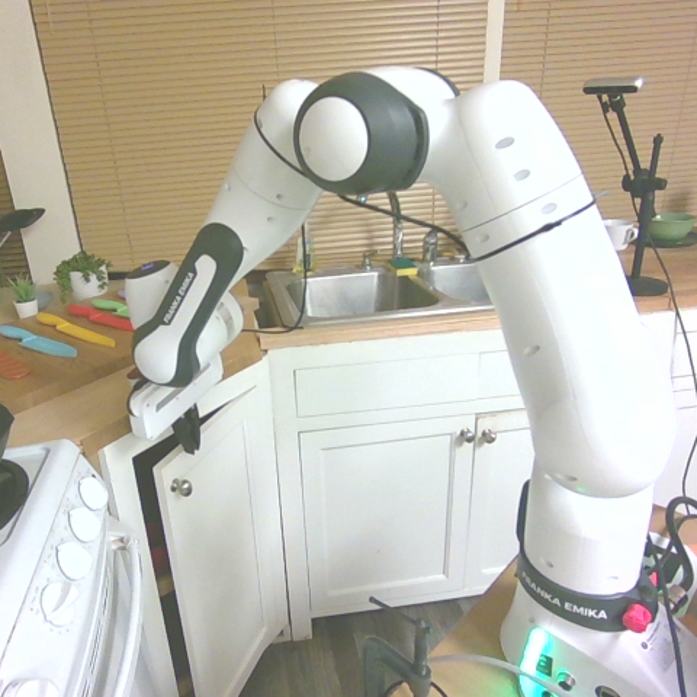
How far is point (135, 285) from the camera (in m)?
0.83
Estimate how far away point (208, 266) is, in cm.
67.2
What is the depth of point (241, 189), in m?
0.65
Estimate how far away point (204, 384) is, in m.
0.99
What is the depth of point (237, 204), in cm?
65.3
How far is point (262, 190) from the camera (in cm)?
64.5
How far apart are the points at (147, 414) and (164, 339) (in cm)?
19.6
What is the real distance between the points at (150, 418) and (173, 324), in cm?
23.0
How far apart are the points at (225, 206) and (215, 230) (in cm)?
3.0
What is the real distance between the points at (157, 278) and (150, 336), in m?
0.12
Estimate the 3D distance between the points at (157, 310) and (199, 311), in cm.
16.0
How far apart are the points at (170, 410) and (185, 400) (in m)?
0.04
